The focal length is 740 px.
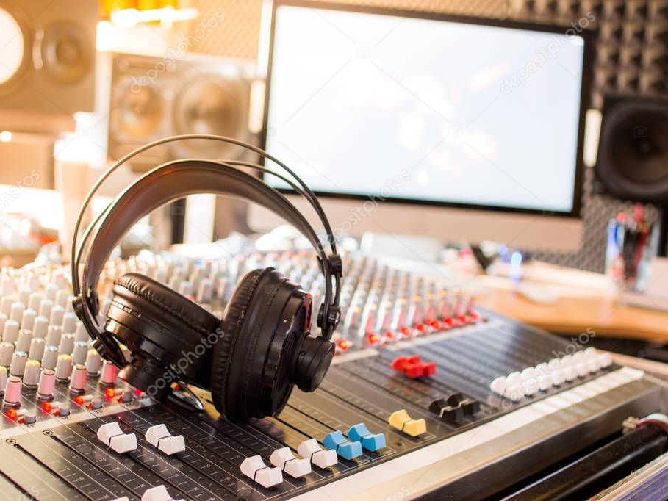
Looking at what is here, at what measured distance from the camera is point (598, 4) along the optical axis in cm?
296

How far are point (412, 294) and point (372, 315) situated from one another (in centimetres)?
15

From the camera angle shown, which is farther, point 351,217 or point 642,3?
point 642,3

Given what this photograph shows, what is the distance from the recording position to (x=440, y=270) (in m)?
1.92

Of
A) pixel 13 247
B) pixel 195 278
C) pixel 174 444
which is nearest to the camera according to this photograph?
pixel 174 444

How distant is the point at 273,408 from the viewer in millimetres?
723

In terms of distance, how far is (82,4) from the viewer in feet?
3.78

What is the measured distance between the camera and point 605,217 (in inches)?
117

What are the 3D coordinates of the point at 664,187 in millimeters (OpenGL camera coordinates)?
(900, 171, -2015)

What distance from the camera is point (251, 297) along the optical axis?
0.70m

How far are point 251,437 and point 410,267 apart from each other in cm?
111

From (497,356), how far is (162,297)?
0.56 meters

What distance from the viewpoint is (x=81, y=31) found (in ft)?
3.79

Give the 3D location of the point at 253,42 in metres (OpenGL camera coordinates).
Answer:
(-0.38, 0.98, -3.46)

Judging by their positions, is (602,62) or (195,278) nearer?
(195,278)

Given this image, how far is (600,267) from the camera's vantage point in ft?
10.0

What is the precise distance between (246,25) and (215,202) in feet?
4.90

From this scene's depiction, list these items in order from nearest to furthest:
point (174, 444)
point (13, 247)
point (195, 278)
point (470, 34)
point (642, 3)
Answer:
point (174, 444) → point (195, 278) → point (13, 247) → point (470, 34) → point (642, 3)

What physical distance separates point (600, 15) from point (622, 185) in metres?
1.23

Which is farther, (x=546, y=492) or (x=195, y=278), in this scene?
(x=195, y=278)

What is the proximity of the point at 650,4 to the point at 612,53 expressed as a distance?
22cm

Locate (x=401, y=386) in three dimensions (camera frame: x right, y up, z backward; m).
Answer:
(0.08, -0.17, -0.92)

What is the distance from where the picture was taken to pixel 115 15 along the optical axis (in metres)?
1.95
